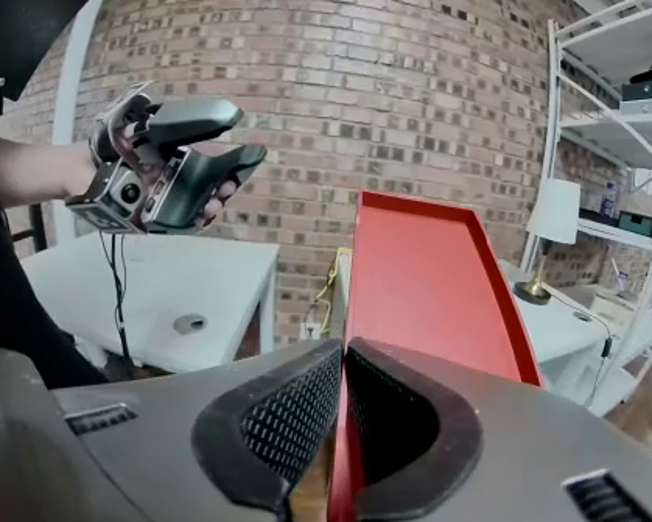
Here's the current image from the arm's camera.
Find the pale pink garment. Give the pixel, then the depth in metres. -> no pale pink garment visible
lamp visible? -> yep
